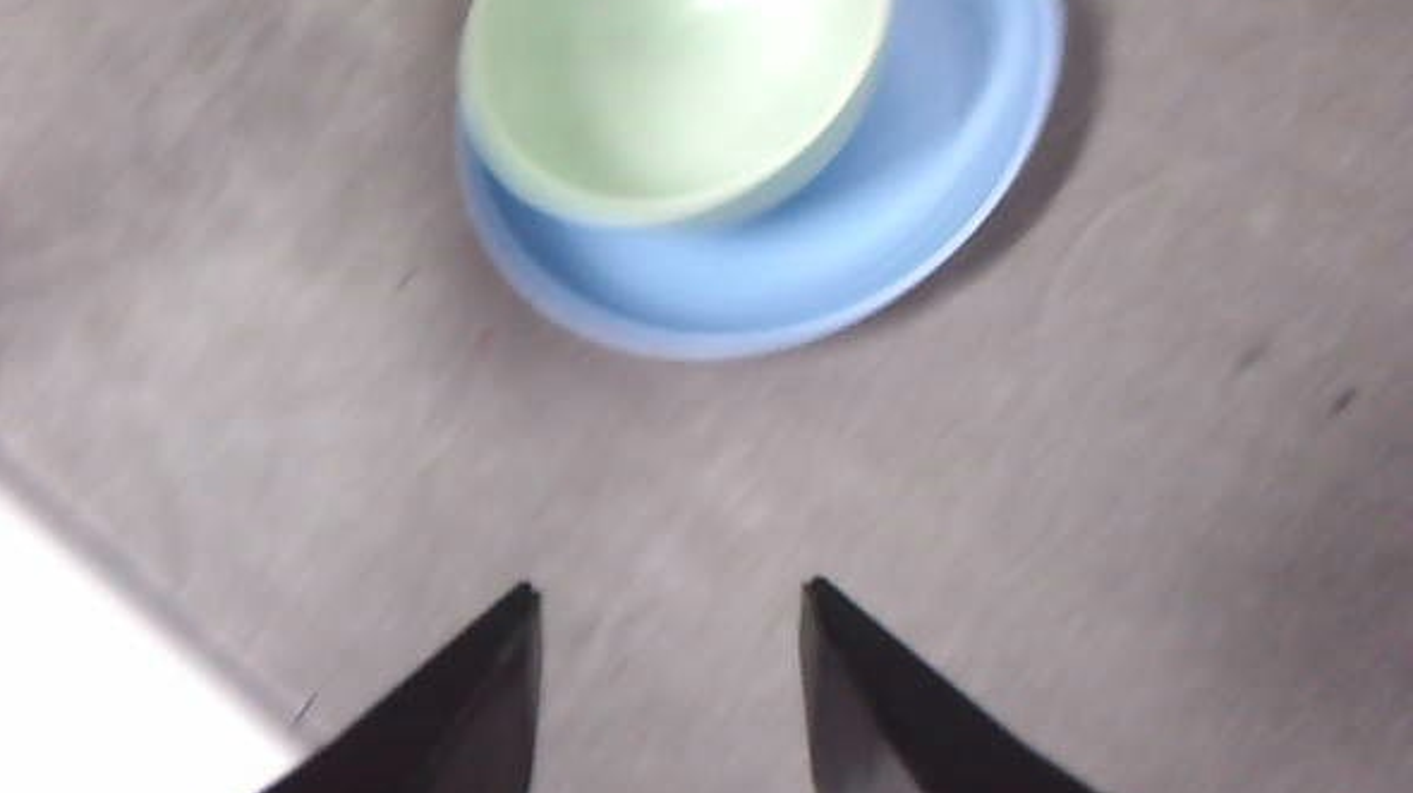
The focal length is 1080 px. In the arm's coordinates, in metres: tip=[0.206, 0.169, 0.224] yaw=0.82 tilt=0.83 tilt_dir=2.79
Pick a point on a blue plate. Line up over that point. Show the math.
Blue plate: pixel (777, 279)
Spot straight below the gripper: (952, 722)
Offset right in the image ≈ -0.042 m
Offset up in the image ≈ 0.136 m
Image right, in the arm's axes = (cos(yaw), sin(yaw)) = (cos(0.82), sin(0.82)) = (0.682, 0.731)
Image up, in the arm's axes = (-sin(yaw), cos(yaw)) = (-0.731, 0.682)
Move = offset right · image right + offset up · image up = -0.042 · (0.682, 0.731) + 0.136 · (-0.731, 0.682) = (-0.128, 0.062) m
Target = tip + move = (0.206, 0.169) + (-0.128, 0.062) = (0.078, 0.231) m
Length of the move = √((-0.128)² + 0.062²) = 0.142 m
Already lined up (within 0.02 m)? 0.142 ≥ 0.02, so no
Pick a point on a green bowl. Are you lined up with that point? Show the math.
Green bowl: pixel (676, 25)
Spot straight below the gripper: (952, 722)
Offset right in the image ≈ -0.072 m
Offset up in the image ≈ 0.234 m
Image right, in the arm's axes = (cos(yaw), sin(yaw)) = (cos(0.82), sin(0.82)) = (0.682, 0.731)
Image up, in the arm's axes = (-sin(yaw), cos(yaw)) = (-0.731, 0.682)
Move = offset right · image right + offset up · image up = -0.072 · (0.682, 0.731) + 0.234 · (-0.731, 0.682) = (-0.220, 0.107) m
Target = tip + move = (0.206, 0.169) + (-0.220, 0.107) = (-0.014, 0.276) m
Length of the move = √((-0.220)² + 0.107²) = 0.245 m
Lined up (within 0.02 m)? 0.245 ≥ 0.02, so no
